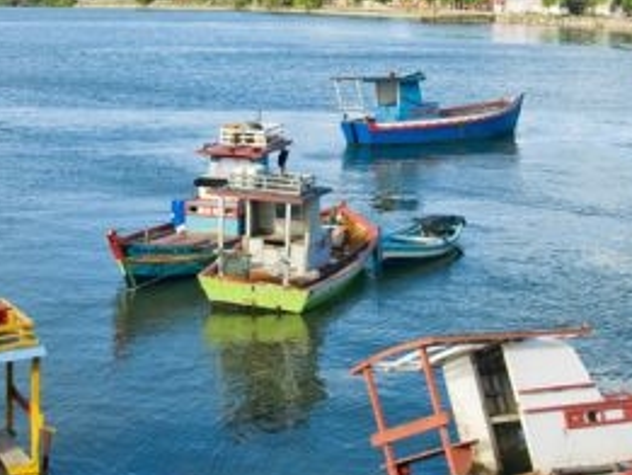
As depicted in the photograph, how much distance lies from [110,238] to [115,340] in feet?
16.1

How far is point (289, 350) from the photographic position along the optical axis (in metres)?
31.8

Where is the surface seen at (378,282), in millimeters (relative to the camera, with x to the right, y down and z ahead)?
(1845, 1311, 38724)

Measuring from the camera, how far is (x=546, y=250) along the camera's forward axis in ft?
143

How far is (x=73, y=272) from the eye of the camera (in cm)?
3916

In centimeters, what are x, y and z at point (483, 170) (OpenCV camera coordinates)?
(776, -311, 6119)

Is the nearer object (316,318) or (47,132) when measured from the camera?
(316,318)

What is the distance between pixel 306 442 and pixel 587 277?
15983 mm

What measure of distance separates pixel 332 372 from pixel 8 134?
149 ft

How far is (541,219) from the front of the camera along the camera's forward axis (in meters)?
49.2

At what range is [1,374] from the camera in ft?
94.4

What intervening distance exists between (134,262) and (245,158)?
7.56 m

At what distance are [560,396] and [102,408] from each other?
1000cm

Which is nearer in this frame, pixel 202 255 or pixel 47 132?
pixel 202 255

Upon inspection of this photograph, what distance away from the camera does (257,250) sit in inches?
1390

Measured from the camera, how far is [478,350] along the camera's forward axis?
2225cm

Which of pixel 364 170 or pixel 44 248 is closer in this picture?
pixel 44 248

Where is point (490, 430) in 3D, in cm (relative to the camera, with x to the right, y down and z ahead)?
(295, 326, 2243)

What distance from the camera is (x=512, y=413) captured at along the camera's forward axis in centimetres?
2290

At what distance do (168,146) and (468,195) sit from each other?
59.8ft

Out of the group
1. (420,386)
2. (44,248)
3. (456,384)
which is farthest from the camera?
(44,248)

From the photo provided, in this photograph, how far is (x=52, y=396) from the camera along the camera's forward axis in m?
28.2

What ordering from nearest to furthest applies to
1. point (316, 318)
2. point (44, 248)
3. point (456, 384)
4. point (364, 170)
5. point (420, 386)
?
point (456, 384)
point (420, 386)
point (316, 318)
point (44, 248)
point (364, 170)
